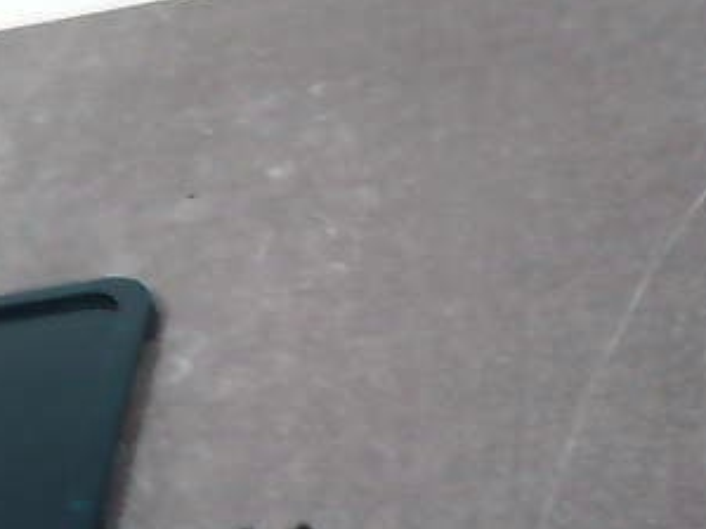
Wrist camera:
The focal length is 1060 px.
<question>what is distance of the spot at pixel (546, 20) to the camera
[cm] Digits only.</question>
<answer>56.0</answer>
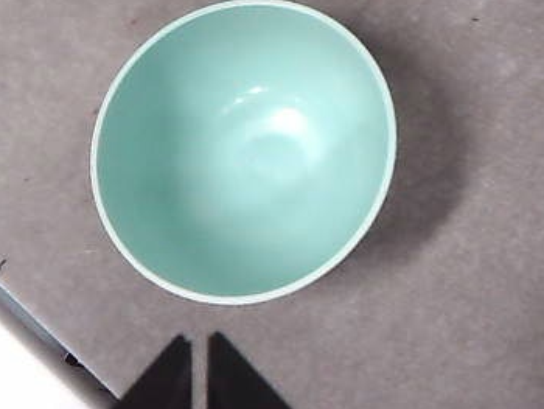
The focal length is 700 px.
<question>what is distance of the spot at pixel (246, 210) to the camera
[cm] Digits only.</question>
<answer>31.7</answer>
